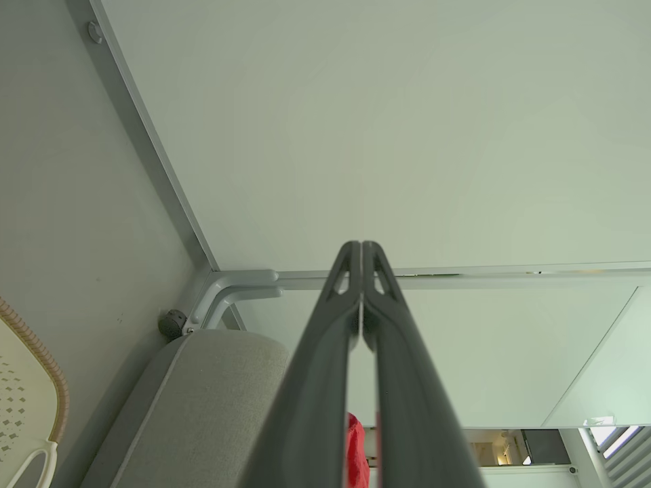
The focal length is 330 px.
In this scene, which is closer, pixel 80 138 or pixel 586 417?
pixel 80 138

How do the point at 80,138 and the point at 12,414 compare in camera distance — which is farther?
the point at 80,138

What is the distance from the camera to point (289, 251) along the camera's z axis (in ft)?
2.727

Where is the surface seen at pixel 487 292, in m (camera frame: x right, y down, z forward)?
(0.419, 0.126, 0.834)

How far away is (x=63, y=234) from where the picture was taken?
54.3 cm

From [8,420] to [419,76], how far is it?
2.309 feet

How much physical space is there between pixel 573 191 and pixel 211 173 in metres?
0.741

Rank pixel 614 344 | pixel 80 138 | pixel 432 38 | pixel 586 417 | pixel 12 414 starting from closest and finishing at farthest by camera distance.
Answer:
pixel 12 414
pixel 432 38
pixel 80 138
pixel 614 344
pixel 586 417

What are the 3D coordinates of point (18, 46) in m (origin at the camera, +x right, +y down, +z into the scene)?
(-0.434, -0.279, 0.465)

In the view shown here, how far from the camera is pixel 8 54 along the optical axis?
1.486 ft

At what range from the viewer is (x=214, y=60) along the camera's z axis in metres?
0.553

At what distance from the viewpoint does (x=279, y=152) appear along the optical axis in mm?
655

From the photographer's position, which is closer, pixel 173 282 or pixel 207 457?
pixel 207 457

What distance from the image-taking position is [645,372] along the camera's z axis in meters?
0.997

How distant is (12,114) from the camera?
0.464 meters

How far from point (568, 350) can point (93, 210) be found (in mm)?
1257

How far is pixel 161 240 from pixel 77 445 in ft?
1.323

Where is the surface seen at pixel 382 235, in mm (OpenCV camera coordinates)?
(133, -19, 764)

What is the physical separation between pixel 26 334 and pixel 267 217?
0.477m

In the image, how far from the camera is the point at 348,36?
19.90 inches

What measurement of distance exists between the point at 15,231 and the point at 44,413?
0.835ft

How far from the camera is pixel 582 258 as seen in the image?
0.735m

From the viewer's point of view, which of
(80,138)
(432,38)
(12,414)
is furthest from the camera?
(80,138)
